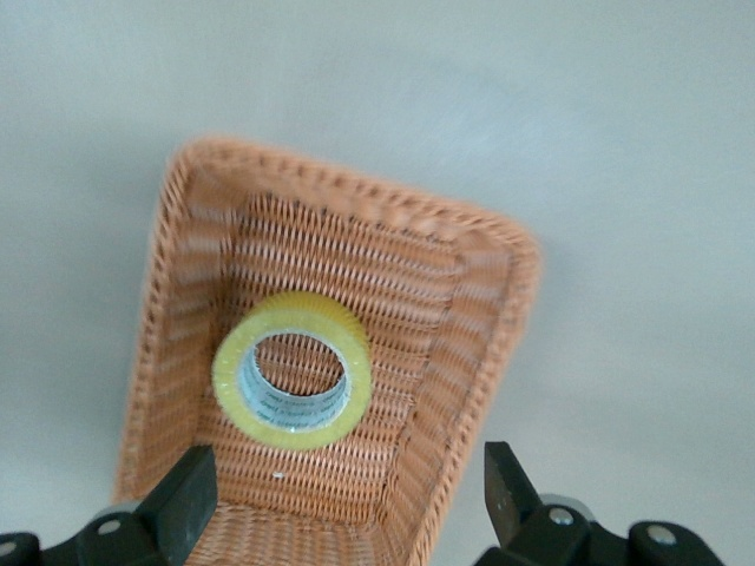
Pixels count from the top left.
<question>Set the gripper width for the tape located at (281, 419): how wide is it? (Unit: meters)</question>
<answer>About 0.110 m, judging by the image.</answer>
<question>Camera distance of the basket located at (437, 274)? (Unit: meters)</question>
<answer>Approximately 0.336 m.</answer>
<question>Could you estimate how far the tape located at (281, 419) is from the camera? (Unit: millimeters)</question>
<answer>It's roughly 338 mm from the lens.</answer>
